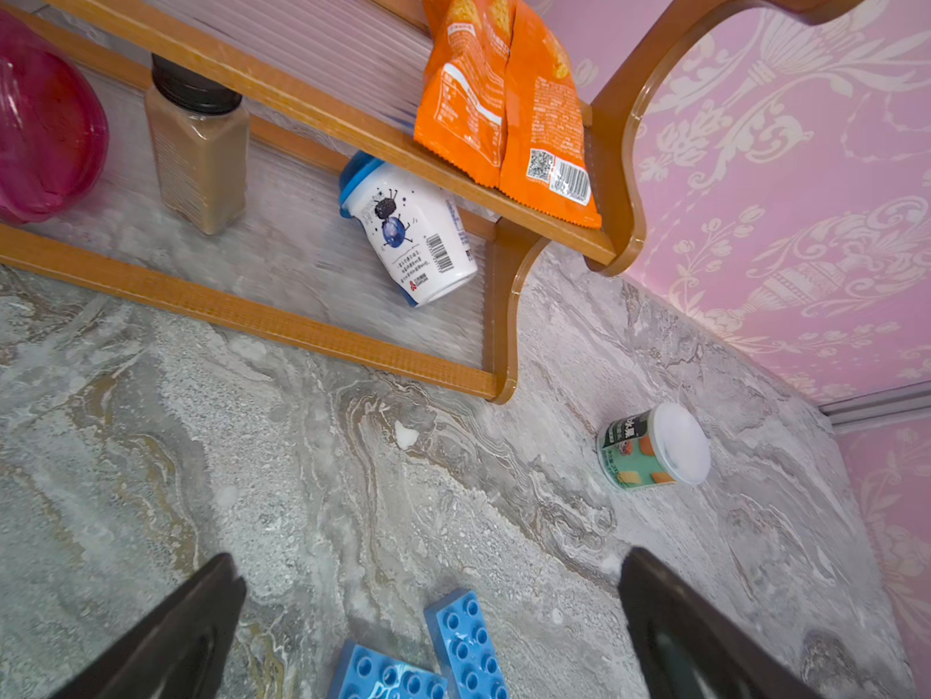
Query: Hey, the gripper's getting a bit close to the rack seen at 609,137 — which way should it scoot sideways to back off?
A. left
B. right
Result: A
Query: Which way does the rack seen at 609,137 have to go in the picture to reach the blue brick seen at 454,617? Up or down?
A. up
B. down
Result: B
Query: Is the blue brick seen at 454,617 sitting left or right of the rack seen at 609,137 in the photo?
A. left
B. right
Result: A
